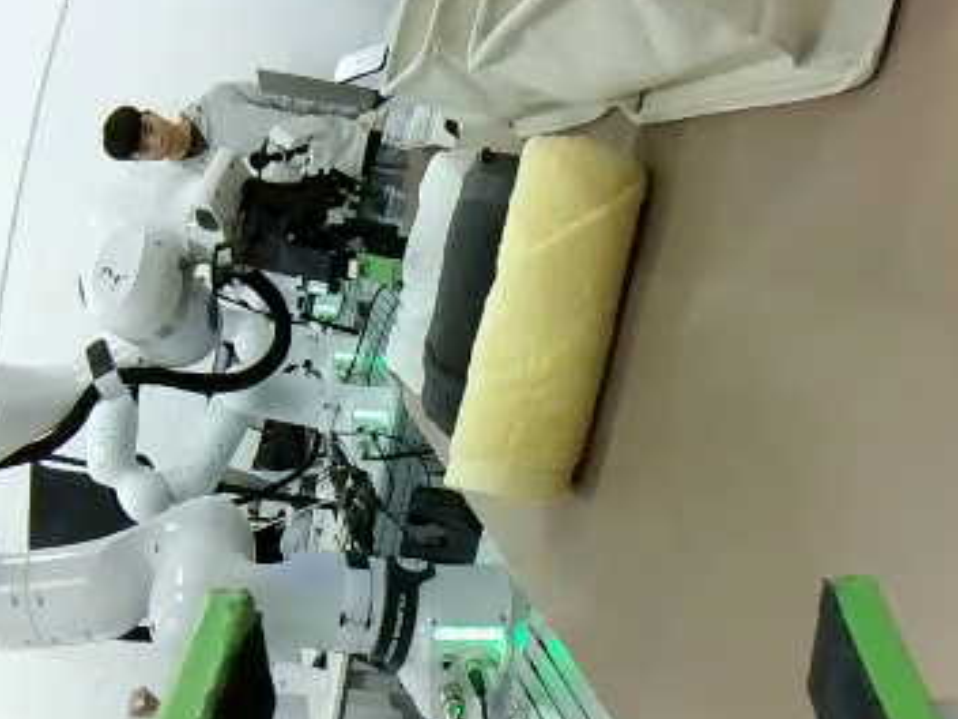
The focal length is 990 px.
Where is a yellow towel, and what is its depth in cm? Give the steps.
Location: (542, 336)
Edge pixels: (504, 497), (592, 143)
Apparent size = sqrt((592 - 504)^2 + (497 - 143)^2) = 365 px
True size ≈ 20.9 cm
Distance = focal length * true size / apparent size = 990 * 20.9 / 365 = 56.7 cm
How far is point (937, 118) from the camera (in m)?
0.33
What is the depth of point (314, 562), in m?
1.02
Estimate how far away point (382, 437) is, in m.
2.18
